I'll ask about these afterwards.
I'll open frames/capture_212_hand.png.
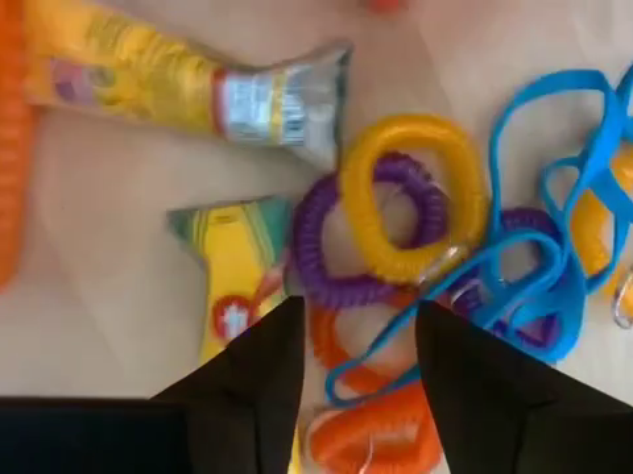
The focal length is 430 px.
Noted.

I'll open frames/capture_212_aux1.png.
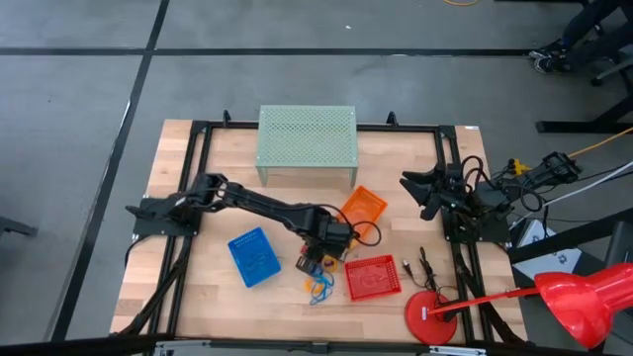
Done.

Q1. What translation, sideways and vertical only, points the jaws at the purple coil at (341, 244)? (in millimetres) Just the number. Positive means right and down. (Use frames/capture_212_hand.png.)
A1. (-2, -3)

